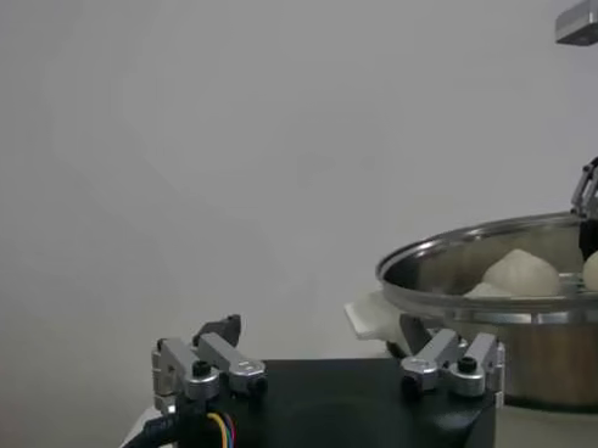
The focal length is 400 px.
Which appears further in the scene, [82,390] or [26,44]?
[82,390]

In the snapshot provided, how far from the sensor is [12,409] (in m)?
0.697

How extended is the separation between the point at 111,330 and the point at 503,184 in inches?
28.36

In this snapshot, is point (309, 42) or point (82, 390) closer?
point (309, 42)

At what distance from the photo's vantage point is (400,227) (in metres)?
0.686

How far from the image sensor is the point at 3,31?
2.066ft

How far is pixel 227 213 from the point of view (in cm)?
67.2

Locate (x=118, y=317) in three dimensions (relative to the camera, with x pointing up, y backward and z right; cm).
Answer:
(-16.0, -68.5, -31.0)

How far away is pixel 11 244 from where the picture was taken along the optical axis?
26.20 inches

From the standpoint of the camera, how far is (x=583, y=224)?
410 mm

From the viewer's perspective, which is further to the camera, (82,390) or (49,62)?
(82,390)

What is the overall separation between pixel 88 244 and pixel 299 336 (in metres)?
0.391

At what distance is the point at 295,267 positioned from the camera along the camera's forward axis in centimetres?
68.7

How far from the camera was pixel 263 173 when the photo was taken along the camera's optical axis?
66.7 centimetres

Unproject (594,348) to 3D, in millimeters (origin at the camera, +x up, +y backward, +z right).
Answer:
(-72, -226, 170)

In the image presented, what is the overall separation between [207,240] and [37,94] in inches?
14.10

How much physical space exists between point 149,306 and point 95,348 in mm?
122

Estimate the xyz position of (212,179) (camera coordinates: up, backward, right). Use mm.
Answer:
(73, -665, -143)

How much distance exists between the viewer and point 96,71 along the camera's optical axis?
640mm

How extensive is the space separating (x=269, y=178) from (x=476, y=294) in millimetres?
402

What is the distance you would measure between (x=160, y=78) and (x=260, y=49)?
16.8cm
